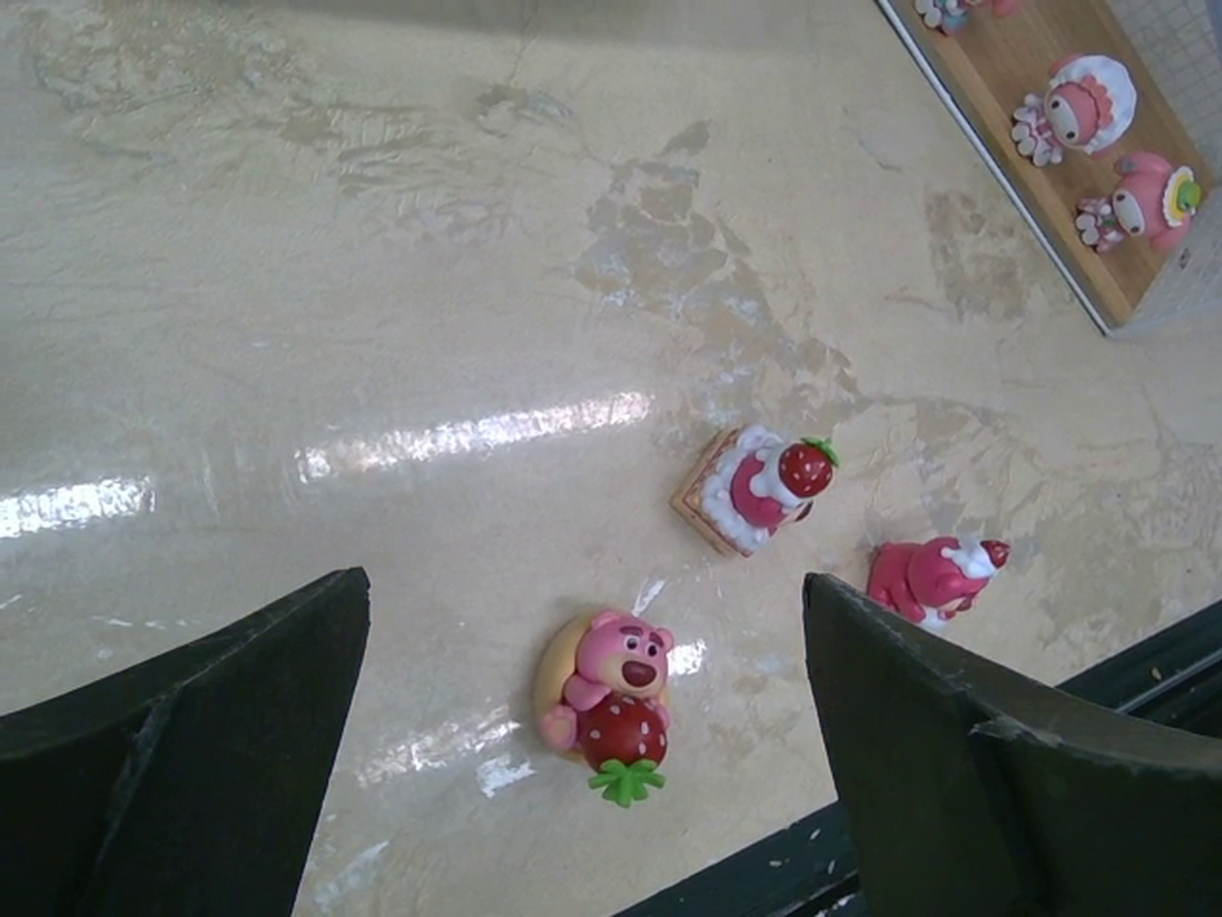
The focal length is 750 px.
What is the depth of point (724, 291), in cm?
36.5
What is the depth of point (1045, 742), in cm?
6.8
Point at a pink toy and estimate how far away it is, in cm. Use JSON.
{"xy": [1083, 113], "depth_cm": 41.4}
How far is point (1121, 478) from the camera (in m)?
0.473
